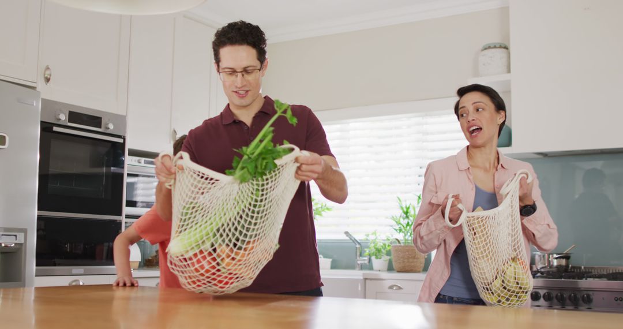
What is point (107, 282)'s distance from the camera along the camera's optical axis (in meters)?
3.53

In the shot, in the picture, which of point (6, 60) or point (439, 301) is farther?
point (6, 60)

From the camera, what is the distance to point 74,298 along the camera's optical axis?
3.97 ft

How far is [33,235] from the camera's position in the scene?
3070 mm

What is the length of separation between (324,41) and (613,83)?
2203mm

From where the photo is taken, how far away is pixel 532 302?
10.4 feet

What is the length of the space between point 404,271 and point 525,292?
7.78 ft

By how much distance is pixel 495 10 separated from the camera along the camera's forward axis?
4145mm

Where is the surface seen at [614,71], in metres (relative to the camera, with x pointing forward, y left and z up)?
(3.38, -1.69, 0.52)

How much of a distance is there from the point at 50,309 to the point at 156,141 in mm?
3045

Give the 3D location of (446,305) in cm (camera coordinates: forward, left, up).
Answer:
(113, -25, -26)

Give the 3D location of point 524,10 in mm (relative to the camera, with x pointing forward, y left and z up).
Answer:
(3648, -1280, 929)

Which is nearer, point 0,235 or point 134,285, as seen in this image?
point 134,285

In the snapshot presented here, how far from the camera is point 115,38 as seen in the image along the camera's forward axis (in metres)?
3.74

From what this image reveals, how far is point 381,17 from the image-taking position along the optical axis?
14.8ft

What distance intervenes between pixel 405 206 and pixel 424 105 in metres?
0.74

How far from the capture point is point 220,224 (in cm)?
107

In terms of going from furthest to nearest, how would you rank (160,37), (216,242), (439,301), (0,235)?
(160,37)
(0,235)
(439,301)
(216,242)

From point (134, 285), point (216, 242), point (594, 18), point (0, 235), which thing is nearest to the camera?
point (216, 242)

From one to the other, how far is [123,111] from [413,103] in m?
2.01

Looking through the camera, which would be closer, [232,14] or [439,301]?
[439,301]

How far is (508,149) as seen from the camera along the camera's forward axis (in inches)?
144

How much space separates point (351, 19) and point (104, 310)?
3.92 meters
